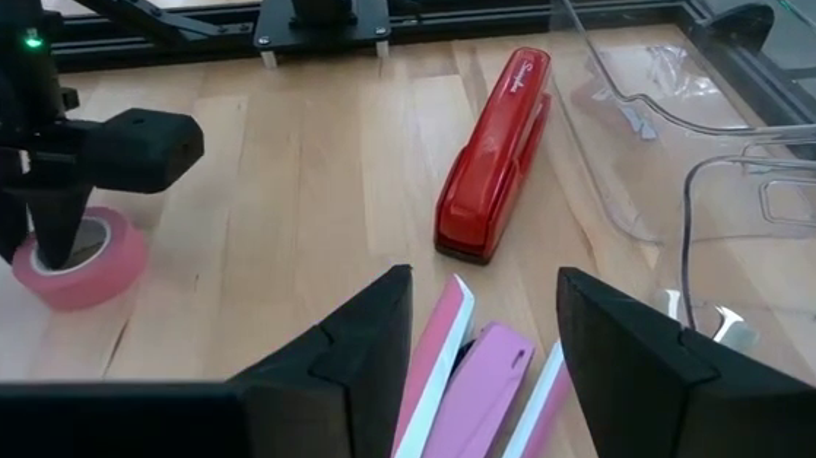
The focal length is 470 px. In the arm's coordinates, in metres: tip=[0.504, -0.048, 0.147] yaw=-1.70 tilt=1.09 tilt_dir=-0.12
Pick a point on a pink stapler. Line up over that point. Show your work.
Pink stapler: at (494, 366)
Where the gripper would land: (474, 447)
Error right in the picture ≈ 0.011 m
Error up in the picture ≈ 0.037 m
Picture right, in the arm's axes = (cos(yaw), sin(yaw)) = (cos(-1.70), sin(-1.70)) = (-0.129, -0.992)
Picture up, in the arm's axes = (-sin(yaw), cos(yaw)) = (0.992, -0.129)
Move = error right · picture right + error up · picture up = 0.011 · (-0.129, -0.992) + 0.037 · (0.992, -0.129) = (0.035, -0.016) m
Target = tip + move = (0.504, -0.048) + (0.035, -0.016) = (0.539, -0.064) m
Length of the move = √(0.035² + (-0.016)²) = 0.038 m
Lined up before moving (within 0.02 m)? 0.038 ≥ 0.02, so no
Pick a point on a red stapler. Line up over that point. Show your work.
Red stapler: at (497, 155)
Where the gripper would land: (474, 447)
Error right in the picture ≈ 0.020 m
Error up in the picture ≈ 0.162 m
Picture right, in the arm's axes = (cos(yaw), sin(yaw)) = (cos(-1.70), sin(-1.70)) = (-0.129, -0.992)
Picture up, in the arm's axes = (-sin(yaw), cos(yaw)) = (0.992, -0.129)
Move = error right · picture right + error up · picture up = 0.020 · (-0.129, -0.992) + 0.162 · (0.992, -0.129) = (0.158, -0.041) m
Target = tip + move = (0.504, -0.048) + (0.158, -0.041) = (0.662, -0.089) m
Length of the move = √(0.158² + (-0.041)²) = 0.163 m
Lined up before moving (within 0.02 m)? 0.163 ≥ 0.02, so no
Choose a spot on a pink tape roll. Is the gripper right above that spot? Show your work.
Pink tape roll: at (75, 288)
Where the gripper would land: (474, 447)
Error right in the picture ≈ -0.222 m
Error up in the picture ≈ 0.083 m
Picture right, in the arm's axes = (cos(yaw), sin(yaw)) = (cos(-1.70), sin(-1.70)) = (-0.129, -0.992)
Picture up, in the arm's axes = (-sin(yaw), cos(yaw)) = (0.992, -0.129)
Move = error right · picture right + error up · picture up = -0.222 · (-0.129, -0.992) + 0.083 · (0.992, -0.129) = (0.111, 0.210) m
Target = tip + move = (0.504, -0.048) + (0.111, 0.210) = (0.615, 0.162) m
Length of the move = √(0.111² + 0.210²) = 0.238 m
Lined up (within 0.02 m)? 0.238 ≥ 0.02, so no
